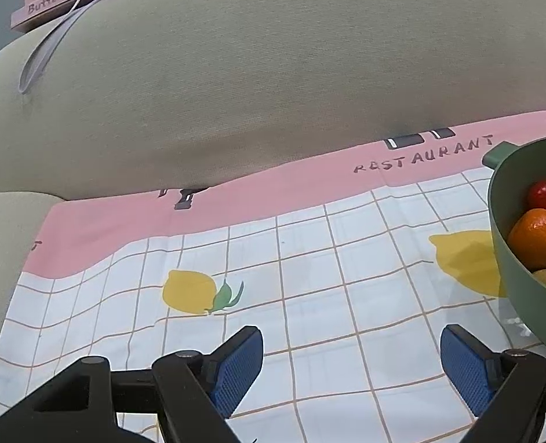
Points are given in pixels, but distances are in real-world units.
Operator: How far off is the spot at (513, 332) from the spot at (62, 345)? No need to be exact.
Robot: Straight line: 40cm.
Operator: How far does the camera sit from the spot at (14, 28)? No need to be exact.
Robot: The spot at (14, 28) sits about 60cm away.
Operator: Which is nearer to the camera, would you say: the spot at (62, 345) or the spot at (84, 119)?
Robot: That's the spot at (62, 345).
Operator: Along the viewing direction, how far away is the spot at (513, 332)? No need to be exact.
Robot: Looks like 25cm.
